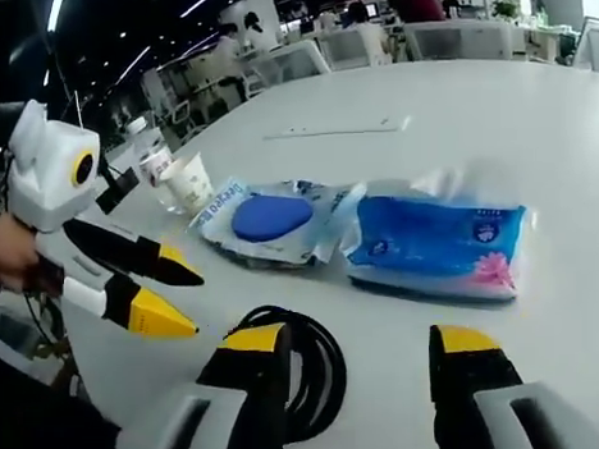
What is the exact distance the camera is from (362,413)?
14.8 cm

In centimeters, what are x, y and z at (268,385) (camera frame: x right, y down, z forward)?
(-1.2, 5.0, 7.3)

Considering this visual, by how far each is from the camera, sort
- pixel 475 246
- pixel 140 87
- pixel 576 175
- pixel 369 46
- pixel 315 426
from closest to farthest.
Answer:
pixel 315 426 → pixel 475 246 → pixel 576 175 → pixel 369 46 → pixel 140 87

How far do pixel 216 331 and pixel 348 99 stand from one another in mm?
607

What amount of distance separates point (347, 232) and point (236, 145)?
0.489 m

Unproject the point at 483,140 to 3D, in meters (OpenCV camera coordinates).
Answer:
(0.265, -0.124, 0.315)

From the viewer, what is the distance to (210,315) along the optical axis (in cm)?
26.4

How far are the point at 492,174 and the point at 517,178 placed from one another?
0.034m

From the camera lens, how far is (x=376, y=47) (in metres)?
2.138

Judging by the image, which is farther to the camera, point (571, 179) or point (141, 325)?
point (571, 179)

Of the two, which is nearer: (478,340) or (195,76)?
(478,340)

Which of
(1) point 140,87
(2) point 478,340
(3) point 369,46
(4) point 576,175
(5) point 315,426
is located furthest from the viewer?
(1) point 140,87

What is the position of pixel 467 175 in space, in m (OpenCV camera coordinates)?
(0.199, -0.057, 0.274)

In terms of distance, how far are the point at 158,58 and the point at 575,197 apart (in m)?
6.167

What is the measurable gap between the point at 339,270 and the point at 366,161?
0.625 ft

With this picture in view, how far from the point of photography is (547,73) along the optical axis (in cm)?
45.4

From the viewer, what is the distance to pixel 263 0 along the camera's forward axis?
365.8 cm

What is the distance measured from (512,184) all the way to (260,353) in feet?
1.003

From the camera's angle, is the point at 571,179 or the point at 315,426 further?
the point at 571,179

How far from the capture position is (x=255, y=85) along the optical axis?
3.127 m

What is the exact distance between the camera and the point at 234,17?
375.3 centimetres

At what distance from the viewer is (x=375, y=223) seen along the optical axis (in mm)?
223

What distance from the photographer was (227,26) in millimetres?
3260
